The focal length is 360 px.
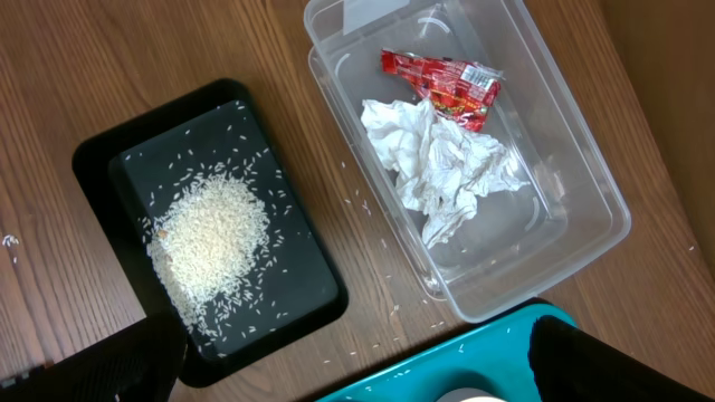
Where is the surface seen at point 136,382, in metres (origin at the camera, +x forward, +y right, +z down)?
(0.078, -0.048, 0.039)

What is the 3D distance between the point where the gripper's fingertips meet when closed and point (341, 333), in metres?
0.332

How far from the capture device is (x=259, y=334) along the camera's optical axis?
39.6 centimetres

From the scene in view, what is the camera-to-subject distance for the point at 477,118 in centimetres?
39.9

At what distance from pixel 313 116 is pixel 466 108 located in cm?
17.0

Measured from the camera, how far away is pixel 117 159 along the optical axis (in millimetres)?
389

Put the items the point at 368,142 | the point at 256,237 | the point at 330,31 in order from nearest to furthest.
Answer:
1. the point at 368,142
2. the point at 330,31
3. the point at 256,237

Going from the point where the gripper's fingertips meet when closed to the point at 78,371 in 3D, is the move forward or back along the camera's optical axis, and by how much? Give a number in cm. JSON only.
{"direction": "back", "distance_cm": 3.4}

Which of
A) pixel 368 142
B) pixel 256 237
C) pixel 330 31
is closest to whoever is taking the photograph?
pixel 368 142

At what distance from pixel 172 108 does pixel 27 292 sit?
9.67 inches

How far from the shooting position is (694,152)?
0.408 metres

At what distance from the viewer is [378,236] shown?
413 mm

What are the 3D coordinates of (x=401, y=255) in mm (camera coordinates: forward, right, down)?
(415, 48, 60)

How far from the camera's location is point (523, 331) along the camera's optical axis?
422mm

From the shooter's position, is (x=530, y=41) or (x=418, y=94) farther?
(x=418, y=94)

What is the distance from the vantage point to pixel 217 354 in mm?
392

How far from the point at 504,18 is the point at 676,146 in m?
0.275

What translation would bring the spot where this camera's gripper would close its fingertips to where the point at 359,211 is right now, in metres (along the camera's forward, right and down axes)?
(0.317, 0.001, -0.023)

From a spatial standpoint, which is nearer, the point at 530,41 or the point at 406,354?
the point at 530,41

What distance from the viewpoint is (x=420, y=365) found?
1.346 ft

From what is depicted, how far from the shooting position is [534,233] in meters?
0.427

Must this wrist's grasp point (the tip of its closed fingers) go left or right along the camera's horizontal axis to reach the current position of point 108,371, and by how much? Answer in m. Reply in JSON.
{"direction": "left", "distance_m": 0.046}

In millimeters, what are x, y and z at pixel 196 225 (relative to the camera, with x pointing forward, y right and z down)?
(392, -177, 25)

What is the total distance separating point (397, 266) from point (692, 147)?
362 millimetres

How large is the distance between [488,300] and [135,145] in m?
0.399

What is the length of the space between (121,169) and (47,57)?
143 millimetres

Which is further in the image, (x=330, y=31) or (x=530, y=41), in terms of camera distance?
(x=330, y=31)
